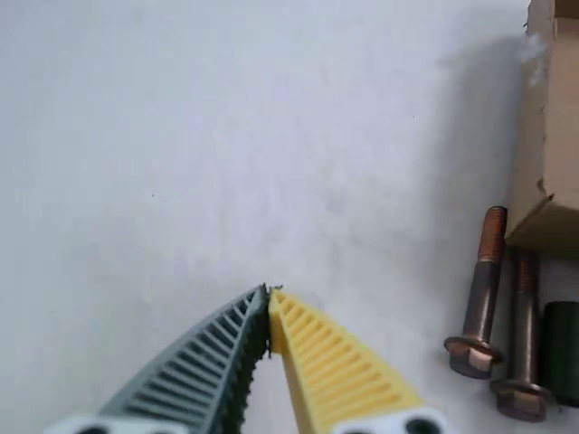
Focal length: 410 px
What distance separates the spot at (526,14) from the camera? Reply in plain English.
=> It's 9.5 inches away.
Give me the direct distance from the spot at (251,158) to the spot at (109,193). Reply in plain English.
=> My estimate is 3.1 inches.
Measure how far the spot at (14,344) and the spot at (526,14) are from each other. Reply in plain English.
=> Estimated: 12.9 inches.
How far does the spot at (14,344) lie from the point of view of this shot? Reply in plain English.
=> The camera is 7.5 inches from the spot at (14,344).
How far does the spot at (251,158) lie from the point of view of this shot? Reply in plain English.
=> It's about 8.7 inches away.
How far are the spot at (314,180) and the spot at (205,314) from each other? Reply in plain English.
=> About 3.3 inches apart.
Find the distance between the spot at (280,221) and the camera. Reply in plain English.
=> Close to 7.9 inches.
